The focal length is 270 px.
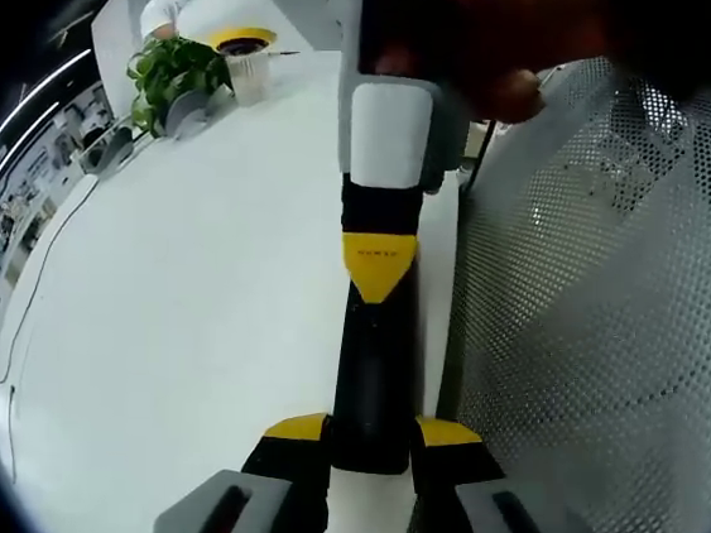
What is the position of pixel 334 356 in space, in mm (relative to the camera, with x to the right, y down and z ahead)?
(-12, 50, 141)

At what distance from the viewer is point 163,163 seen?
0.338 metres

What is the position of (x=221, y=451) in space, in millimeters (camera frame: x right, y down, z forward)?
(-78, 102, 109)

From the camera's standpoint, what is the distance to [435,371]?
0.418ft

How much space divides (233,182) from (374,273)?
0.769 ft

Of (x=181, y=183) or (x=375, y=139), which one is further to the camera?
(x=181, y=183)

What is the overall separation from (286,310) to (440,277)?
3.89 inches

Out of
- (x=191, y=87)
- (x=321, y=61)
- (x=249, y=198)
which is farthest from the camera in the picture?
(x=321, y=61)

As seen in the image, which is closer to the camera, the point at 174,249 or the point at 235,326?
the point at 235,326

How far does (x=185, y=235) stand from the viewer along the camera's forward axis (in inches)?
8.52

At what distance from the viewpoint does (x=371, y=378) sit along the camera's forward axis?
11.3 centimetres

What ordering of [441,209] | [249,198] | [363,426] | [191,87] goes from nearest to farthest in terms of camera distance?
1. [363,426]
2. [441,209]
3. [249,198]
4. [191,87]

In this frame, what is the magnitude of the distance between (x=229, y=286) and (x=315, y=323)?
74 mm

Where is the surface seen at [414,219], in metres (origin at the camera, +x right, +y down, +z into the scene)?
(0.018, -0.014, 0.077)

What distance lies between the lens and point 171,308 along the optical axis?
16.9cm

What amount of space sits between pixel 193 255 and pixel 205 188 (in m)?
0.104

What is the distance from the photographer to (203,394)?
0.130 metres

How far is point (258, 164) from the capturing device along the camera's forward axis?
273 millimetres

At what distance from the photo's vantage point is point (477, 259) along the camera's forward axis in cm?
16.3

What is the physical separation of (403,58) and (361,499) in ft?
0.542

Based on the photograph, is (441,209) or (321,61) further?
(321,61)

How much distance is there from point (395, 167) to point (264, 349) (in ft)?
0.423

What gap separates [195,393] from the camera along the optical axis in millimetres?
131
